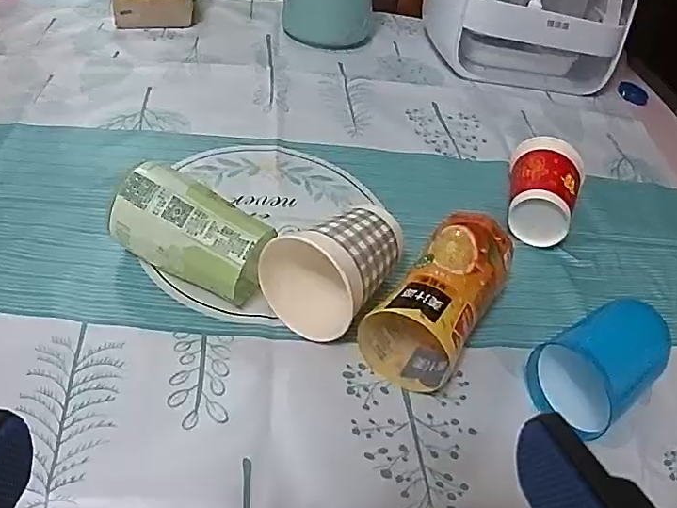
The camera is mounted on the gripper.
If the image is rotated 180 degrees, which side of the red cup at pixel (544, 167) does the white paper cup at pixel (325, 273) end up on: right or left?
Right.
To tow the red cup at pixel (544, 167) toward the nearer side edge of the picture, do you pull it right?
Yes.
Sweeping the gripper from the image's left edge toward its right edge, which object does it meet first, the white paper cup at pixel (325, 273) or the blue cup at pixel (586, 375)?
The white paper cup.
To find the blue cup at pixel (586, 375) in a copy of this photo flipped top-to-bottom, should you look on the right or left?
Right.
